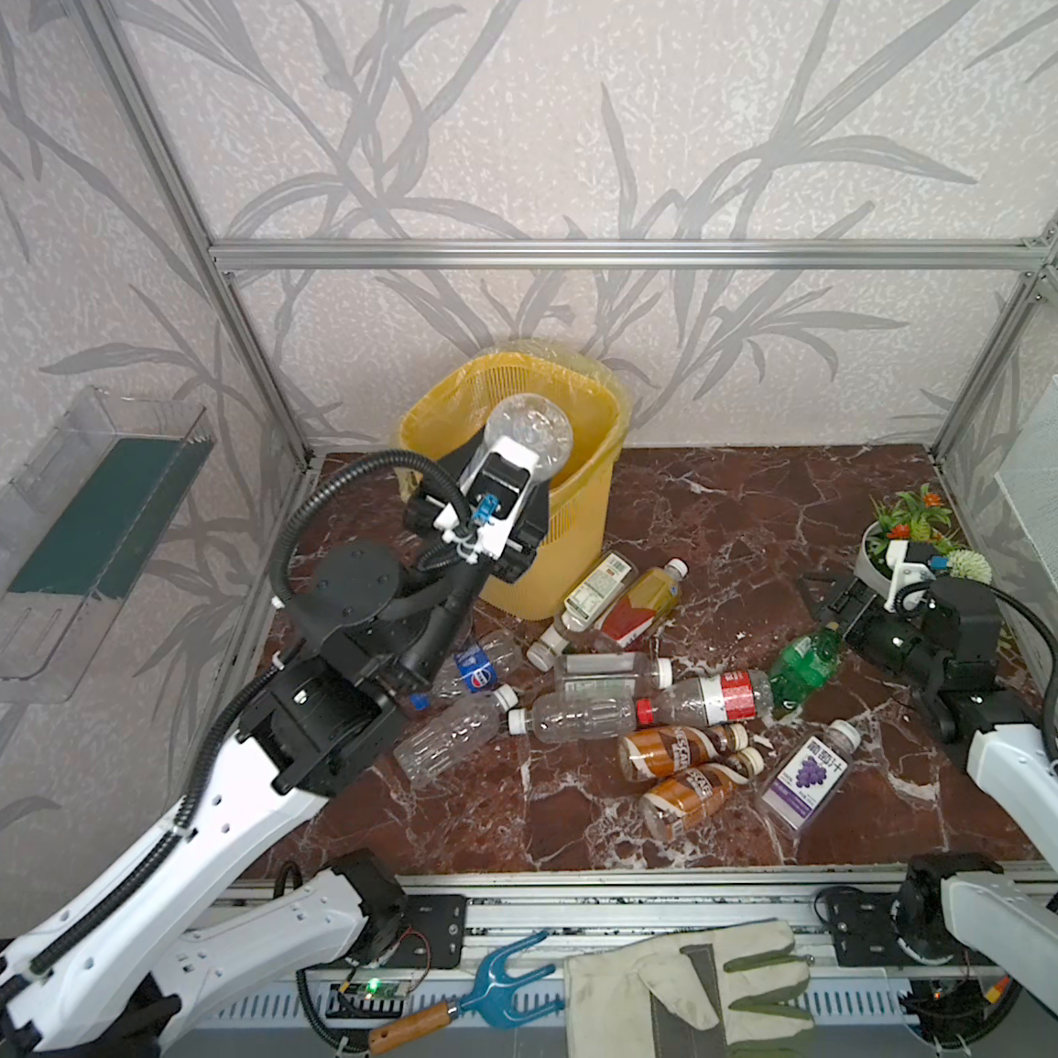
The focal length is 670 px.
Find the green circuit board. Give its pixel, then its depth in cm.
(385, 995), 71.7 cm
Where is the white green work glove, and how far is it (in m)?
(707, 988), 0.706 m
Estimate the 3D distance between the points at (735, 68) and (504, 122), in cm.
28.7
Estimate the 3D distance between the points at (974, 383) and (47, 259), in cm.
128.7
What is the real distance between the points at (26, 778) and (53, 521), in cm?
26.1
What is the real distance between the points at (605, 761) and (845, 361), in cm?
75.6
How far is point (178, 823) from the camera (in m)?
0.410
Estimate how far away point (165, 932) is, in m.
0.407
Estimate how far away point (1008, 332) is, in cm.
104.6
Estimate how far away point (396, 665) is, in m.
0.440
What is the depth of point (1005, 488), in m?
0.917
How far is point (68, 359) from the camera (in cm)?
73.0
